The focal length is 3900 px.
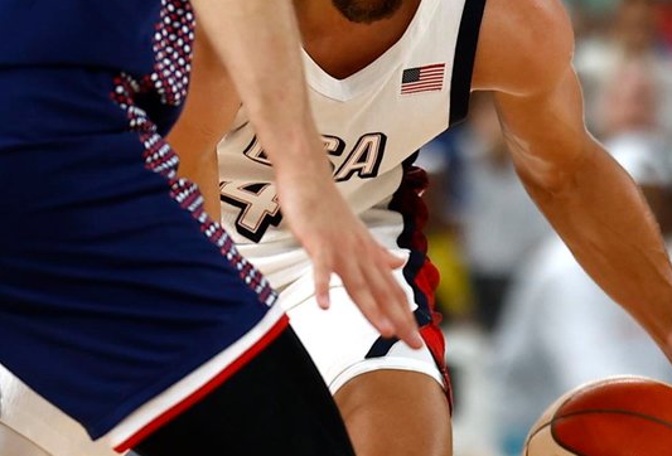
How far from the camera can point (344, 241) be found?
17.3ft

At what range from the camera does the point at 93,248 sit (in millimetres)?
5469

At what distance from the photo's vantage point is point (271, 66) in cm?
538

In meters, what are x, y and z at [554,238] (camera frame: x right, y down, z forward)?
(0.93, 0.05, 16.59)

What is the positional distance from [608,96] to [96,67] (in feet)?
37.9

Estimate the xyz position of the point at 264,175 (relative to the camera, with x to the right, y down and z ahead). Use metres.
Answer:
(-0.16, -0.12, 8.90)

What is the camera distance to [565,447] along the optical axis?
8.54m

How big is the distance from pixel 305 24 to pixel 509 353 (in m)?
5.94

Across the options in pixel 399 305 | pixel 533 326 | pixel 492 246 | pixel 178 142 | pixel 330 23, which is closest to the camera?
pixel 399 305

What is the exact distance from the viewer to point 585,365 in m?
14.1

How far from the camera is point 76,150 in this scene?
550cm

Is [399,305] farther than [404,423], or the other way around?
[404,423]

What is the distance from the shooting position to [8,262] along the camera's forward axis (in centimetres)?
545

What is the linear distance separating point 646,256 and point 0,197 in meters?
3.56

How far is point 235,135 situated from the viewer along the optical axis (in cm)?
875

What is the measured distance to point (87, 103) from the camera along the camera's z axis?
5575 millimetres

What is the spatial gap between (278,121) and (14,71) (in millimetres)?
407

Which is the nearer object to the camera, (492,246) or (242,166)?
(242,166)

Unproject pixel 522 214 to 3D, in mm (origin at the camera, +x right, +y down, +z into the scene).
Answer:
(821, -58, 17171)

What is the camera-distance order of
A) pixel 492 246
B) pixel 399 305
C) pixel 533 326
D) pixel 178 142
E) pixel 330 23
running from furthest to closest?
pixel 492 246 → pixel 533 326 → pixel 330 23 → pixel 178 142 → pixel 399 305

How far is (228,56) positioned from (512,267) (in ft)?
38.2

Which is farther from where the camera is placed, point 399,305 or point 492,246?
point 492,246

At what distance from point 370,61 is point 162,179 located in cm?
310
